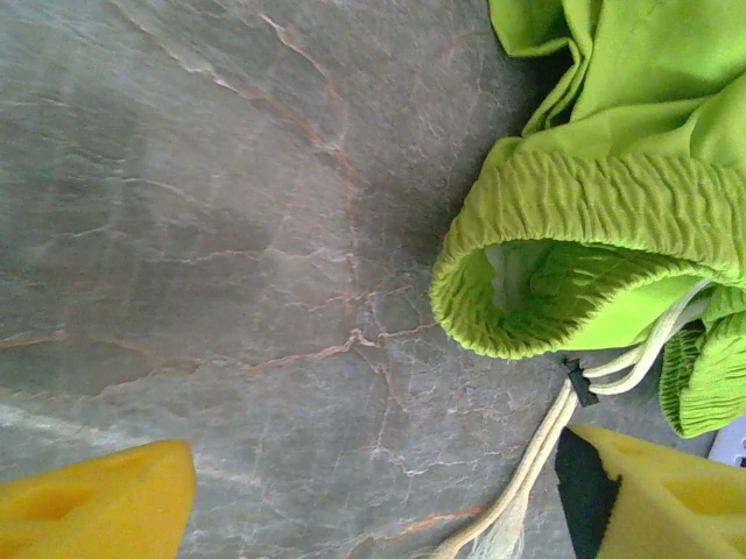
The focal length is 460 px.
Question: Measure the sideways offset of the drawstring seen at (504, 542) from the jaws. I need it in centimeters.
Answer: Right by 7 centimeters.

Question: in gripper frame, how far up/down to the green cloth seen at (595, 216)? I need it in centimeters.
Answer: Up by 3 centimeters.

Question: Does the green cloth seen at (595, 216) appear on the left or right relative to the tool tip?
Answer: Right.

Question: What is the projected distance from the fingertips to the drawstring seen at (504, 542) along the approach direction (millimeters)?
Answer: ~90 millimeters.

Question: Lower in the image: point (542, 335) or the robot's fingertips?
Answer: The robot's fingertips.

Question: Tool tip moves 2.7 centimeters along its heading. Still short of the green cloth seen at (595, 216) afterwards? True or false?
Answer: True.

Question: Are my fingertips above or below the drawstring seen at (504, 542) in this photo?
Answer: Above.

